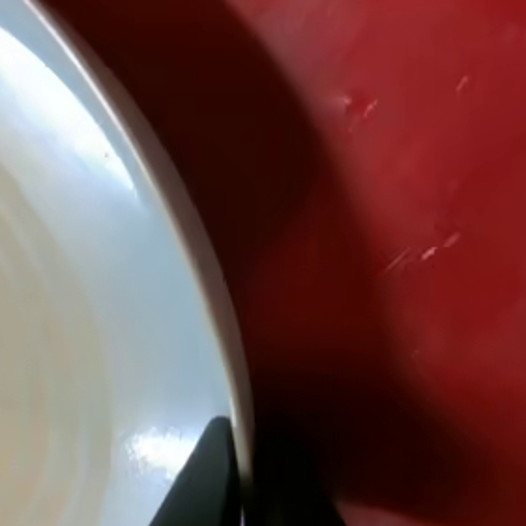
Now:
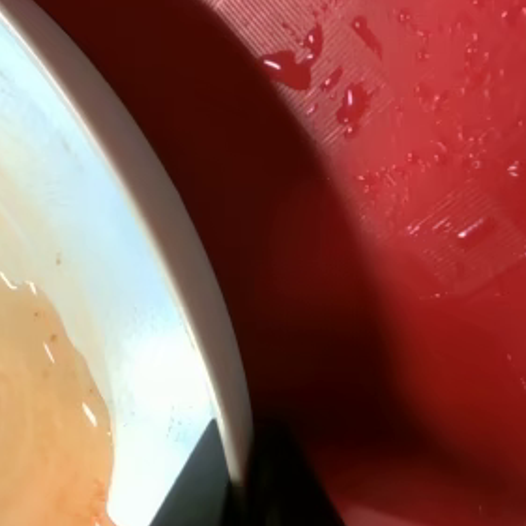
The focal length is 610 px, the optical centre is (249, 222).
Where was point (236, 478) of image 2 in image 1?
on the gripper
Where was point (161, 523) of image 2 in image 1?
on the gripper
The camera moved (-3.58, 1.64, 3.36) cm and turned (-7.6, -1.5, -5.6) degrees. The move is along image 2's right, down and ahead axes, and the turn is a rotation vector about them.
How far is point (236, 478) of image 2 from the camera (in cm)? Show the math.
Same point in image 1: it moves with the camera, so can't triangulate
Depth by eye: about 7.4 cm
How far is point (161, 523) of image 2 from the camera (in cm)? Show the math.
Same point in image 1: it moves with the camera, so can't triangulate
Depth by eye: about 6.2 cm
